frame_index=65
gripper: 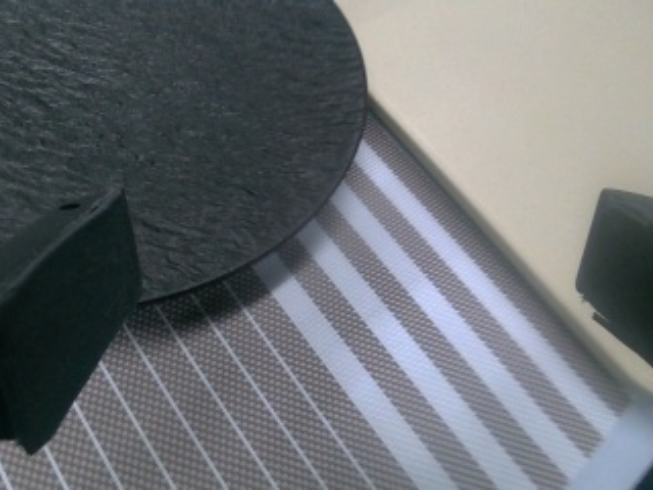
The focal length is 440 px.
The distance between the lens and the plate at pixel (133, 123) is 188 mm.
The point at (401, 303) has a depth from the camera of 177 mm.
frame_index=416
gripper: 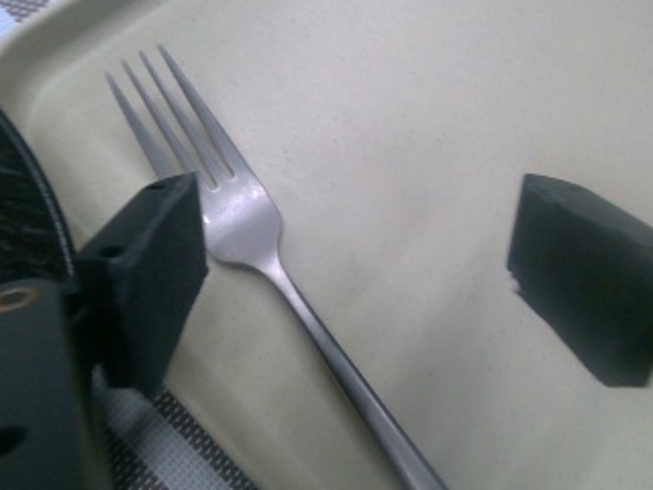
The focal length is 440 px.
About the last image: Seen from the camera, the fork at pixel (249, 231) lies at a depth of 129 mm.
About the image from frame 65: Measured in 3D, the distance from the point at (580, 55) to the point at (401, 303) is 187 mm.
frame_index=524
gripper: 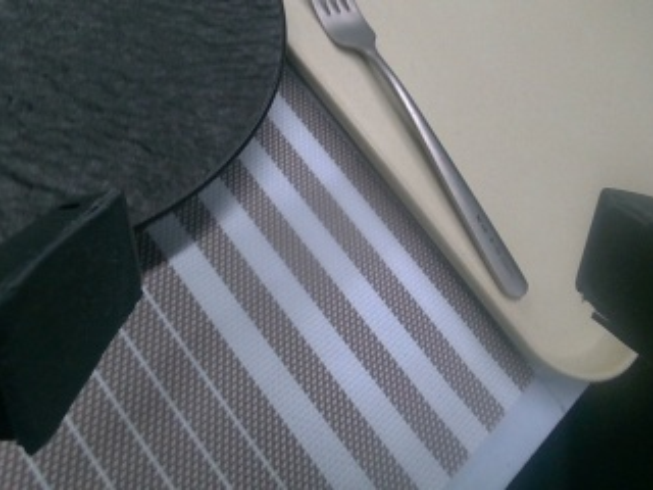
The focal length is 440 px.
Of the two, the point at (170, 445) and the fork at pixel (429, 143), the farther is the fork at pixel (429, 143).
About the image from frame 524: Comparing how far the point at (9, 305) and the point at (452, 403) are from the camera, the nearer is the point at (9, 305).
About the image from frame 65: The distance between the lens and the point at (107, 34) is 203 mm.
